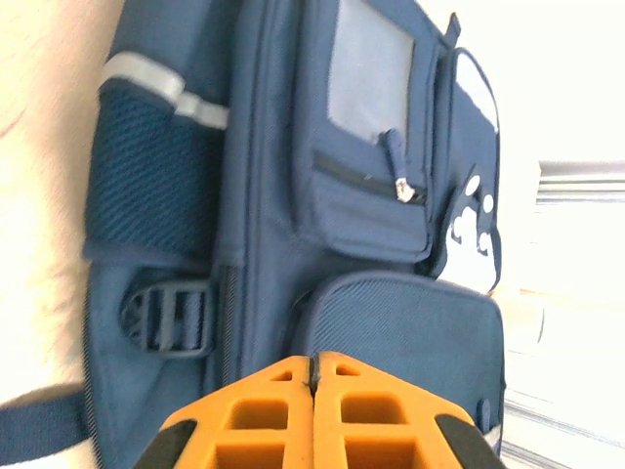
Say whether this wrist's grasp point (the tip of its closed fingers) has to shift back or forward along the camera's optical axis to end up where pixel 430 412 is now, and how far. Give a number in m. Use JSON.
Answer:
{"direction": "back", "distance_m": 0.031}

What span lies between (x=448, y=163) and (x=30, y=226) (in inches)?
9.90

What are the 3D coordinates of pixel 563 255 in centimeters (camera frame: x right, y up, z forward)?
(52.3, -4.8, 77.2)

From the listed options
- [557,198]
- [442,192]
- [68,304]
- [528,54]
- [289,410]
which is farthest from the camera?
[557,198]

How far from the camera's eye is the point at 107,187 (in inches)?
5.04

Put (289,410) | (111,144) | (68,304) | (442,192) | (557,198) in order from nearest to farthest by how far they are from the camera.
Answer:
(289,410) < (111,144) < (68,304) < (442,192) < (557,198)

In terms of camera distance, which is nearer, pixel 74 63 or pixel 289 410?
pixel 289 410

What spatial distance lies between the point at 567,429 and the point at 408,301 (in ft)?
2.211

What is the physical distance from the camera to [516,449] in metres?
0.694

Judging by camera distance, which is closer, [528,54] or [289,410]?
[289,410]

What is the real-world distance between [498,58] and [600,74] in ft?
0.606

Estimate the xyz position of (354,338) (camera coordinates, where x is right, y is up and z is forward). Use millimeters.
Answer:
(21, -50, 178)

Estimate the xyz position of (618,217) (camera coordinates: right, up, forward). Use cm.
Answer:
(61.1, 2.9, 74.2)

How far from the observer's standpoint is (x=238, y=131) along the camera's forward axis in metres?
0.149

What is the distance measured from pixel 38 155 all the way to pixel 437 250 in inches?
9.08

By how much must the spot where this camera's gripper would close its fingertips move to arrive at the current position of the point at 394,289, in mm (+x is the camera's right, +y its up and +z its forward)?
(45, 4, 109)

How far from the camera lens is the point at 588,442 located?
64.1 centimetres

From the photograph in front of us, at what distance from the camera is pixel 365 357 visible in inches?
7.32

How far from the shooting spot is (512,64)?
640 mm

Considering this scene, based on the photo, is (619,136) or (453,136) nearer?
(453,136)

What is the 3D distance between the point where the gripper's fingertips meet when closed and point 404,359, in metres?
0.138

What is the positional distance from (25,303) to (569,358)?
0.837 metres

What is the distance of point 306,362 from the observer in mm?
85

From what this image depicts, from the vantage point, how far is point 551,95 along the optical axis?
0.673 meters

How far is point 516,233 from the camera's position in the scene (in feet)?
2.276

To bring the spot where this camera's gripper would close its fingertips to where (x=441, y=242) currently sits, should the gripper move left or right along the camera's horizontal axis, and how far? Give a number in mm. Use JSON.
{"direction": "right", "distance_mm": 91}

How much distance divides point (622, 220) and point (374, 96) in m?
0.773
